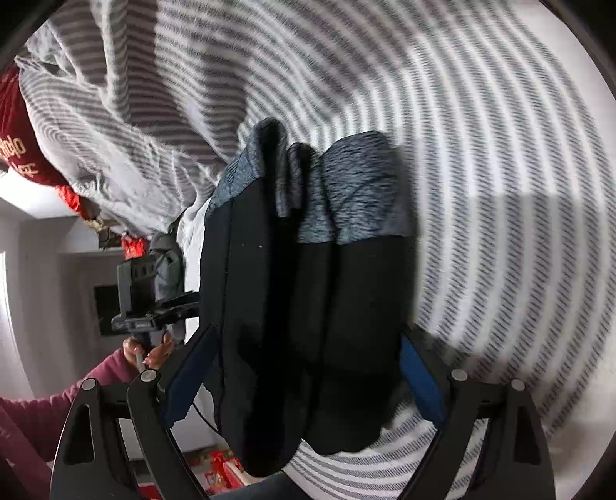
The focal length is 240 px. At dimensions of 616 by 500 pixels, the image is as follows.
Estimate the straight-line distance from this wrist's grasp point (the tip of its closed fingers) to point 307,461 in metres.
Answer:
0.158

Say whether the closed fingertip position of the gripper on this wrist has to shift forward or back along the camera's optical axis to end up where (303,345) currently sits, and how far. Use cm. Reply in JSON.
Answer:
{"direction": "back", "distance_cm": 2.6}

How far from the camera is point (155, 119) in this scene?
0.194 m

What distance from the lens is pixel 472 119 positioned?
0.075 meters

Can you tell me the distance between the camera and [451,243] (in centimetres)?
9.1

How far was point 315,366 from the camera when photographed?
10.0 cm

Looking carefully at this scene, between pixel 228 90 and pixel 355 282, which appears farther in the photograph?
pixel 228 90

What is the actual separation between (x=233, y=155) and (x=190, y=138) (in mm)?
62

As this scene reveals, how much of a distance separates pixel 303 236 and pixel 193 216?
1.651ft

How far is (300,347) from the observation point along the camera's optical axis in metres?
0.105

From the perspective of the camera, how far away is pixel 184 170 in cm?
31.8

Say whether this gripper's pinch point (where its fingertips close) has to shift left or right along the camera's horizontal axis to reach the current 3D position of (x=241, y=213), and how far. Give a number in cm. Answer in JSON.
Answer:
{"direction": "left", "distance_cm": 3.2}

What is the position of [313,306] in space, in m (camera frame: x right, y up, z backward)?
(0.004, -0.019, -0.101)

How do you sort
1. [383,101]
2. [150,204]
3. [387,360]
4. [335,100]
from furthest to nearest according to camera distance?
[150,204] > [335,100] > [383,101] > [387,360]

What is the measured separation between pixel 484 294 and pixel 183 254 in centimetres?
68.9

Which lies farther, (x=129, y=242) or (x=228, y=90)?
(x=129, y=242)

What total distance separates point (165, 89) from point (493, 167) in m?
0.267

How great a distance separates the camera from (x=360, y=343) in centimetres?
9.2

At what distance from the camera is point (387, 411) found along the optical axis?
0.109 meters

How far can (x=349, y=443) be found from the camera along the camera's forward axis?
0.095 metres

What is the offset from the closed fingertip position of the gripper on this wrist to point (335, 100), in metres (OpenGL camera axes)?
(0.021, 0.152, -0.011)

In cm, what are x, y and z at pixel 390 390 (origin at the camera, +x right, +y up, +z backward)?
(4.4, -6.5, -10.1)

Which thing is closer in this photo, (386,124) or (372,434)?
(372,434)

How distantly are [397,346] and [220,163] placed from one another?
0.306 m

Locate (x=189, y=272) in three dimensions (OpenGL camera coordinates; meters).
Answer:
(-0.288, -0.027, -0.551)

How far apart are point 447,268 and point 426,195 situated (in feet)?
0.122

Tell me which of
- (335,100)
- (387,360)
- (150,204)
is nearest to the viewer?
(387,360)
